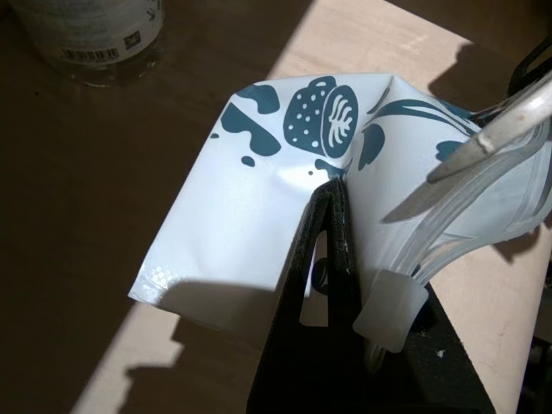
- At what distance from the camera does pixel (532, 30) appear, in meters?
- about 1.365 meters
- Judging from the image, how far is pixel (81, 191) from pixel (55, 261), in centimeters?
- about 3.7 centimeters
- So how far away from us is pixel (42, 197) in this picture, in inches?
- about 9.0 inches
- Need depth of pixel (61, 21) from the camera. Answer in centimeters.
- about 20.1 centimeters
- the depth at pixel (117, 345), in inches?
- about 8.2 inches
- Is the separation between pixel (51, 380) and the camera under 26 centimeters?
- yes
